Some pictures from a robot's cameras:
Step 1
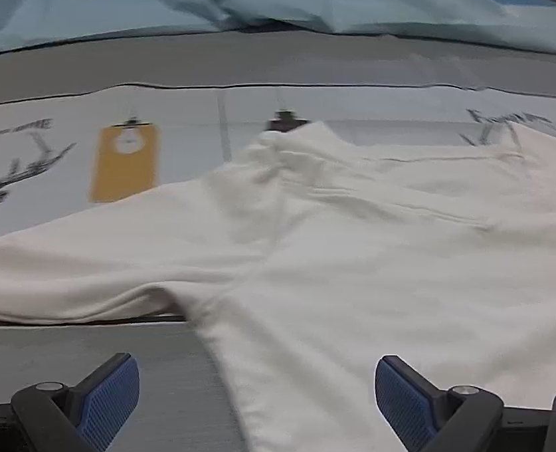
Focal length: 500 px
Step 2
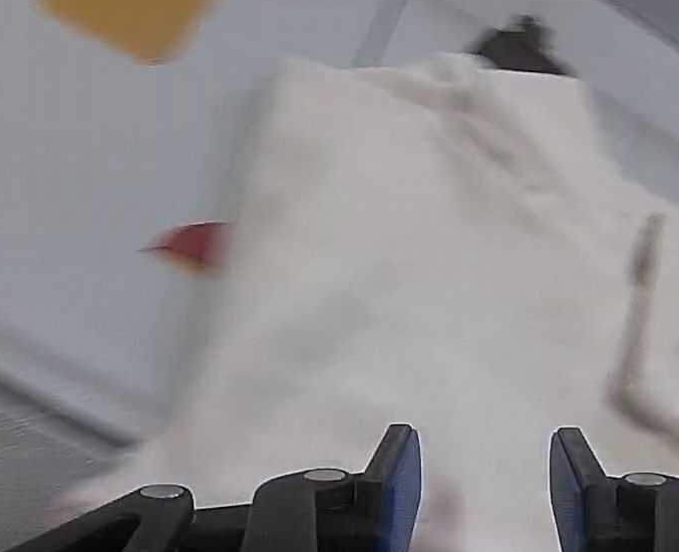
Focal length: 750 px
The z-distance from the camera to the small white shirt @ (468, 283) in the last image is 10.6 inches.
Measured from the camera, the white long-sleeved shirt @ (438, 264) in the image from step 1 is 15.4 inches away.
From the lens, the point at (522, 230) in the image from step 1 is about 16.8 inches away.
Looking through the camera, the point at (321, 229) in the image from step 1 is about 16.1 inches away.
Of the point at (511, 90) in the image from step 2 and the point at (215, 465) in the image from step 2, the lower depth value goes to the point at (215, 465) in the image from step 2.
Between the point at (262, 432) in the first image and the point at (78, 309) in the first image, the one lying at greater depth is the point at (78, 309) in the first image.
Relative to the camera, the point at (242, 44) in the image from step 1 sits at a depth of 25.8 inches.
